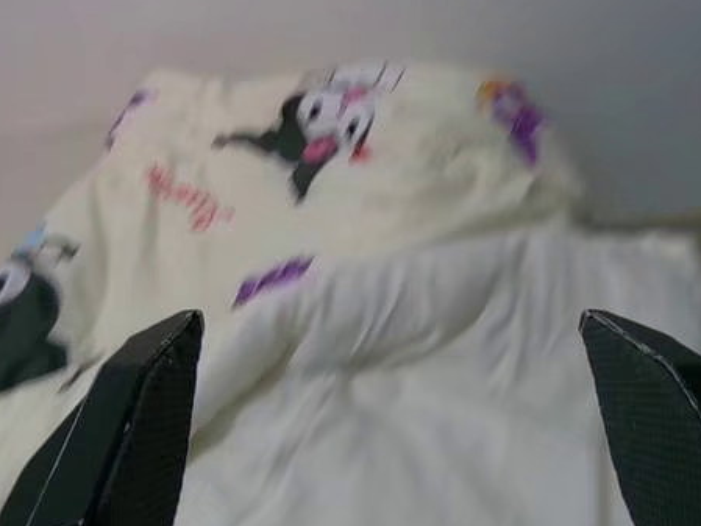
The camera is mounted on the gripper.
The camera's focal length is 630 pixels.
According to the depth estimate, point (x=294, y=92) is eighty-five centimetres from the camera.
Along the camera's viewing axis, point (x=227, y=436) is forty-two centimetres out.
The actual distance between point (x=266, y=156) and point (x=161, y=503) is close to seventy centimetres.
